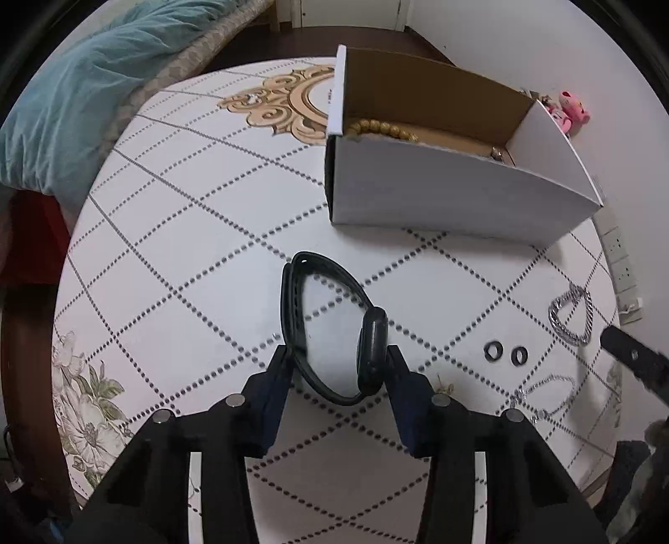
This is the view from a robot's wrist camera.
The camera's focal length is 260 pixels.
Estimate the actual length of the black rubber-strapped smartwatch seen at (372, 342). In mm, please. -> Approx. 75 millimeters.
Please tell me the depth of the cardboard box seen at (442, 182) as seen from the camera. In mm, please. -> Approx. 110 millimeters.
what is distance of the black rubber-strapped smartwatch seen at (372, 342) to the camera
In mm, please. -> Approx. 112 millimeters.
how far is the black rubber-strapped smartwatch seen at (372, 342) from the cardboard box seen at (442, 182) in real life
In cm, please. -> Approx. 8.3 centimeters.
